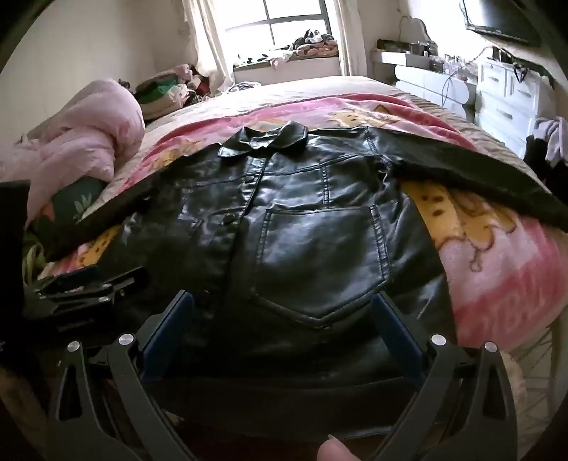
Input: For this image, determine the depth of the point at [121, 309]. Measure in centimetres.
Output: 19.8
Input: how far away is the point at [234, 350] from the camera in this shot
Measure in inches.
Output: 6.2
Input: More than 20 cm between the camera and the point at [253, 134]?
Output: Yep
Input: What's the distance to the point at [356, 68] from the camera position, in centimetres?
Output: 202.7
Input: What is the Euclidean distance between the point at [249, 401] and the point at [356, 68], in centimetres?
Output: 304.9
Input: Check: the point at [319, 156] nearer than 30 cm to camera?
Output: Nope
